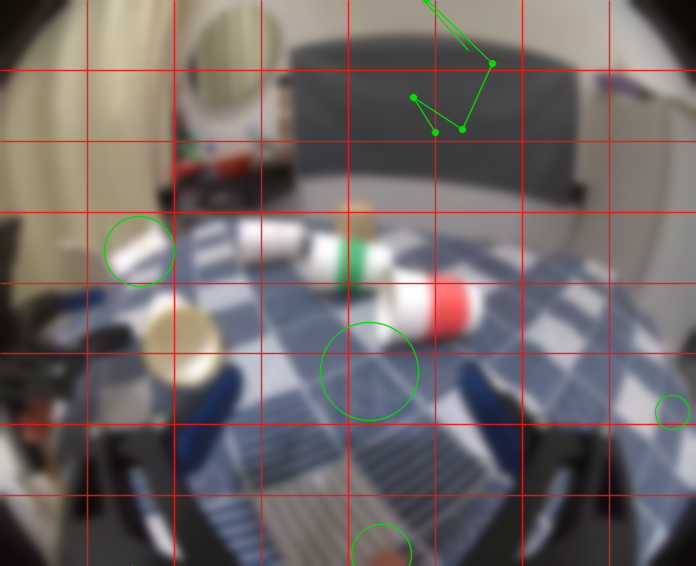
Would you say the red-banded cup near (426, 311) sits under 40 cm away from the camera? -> Yes.
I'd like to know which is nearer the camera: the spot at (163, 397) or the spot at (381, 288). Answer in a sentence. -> The spot at (163, 397) is in front.
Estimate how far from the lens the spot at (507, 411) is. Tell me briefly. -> About 7.1 cm.
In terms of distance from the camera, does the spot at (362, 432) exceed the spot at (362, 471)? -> Yes.
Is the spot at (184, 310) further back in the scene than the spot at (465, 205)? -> No.
